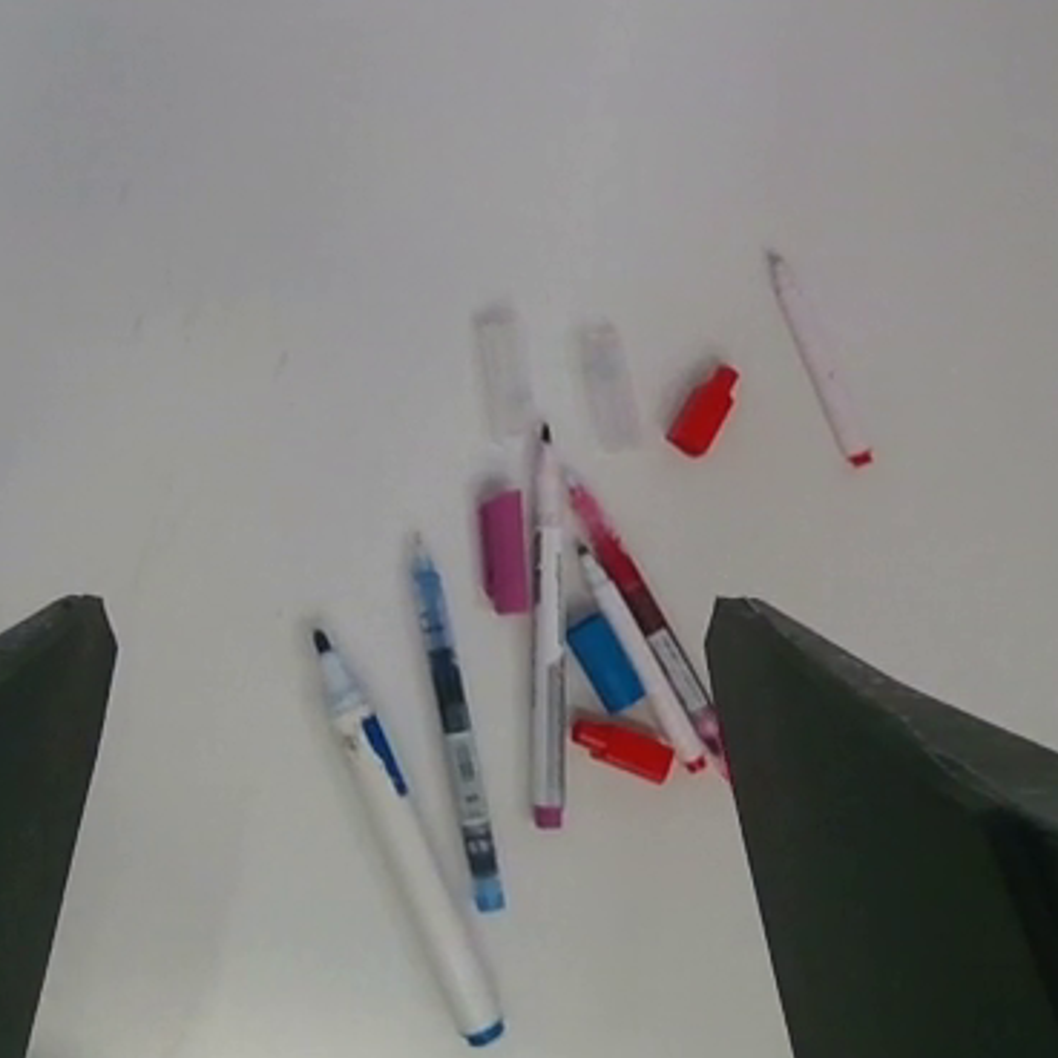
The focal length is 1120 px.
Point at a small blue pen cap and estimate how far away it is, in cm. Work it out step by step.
Pixel: (602, 659)
Endpoints: (580, 619), (629, 707)
Size in the image = √((629 − 580)² + (707 − 619)²) = 101 px
Physical size ≈ 3.3 cm
Distance from the camera = focal length × physical size / size in the image = 1120 × 3.3 / 101 = 36.6 cm
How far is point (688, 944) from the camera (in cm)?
37.5
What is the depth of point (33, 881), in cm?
12.1
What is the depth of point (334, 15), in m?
0.40
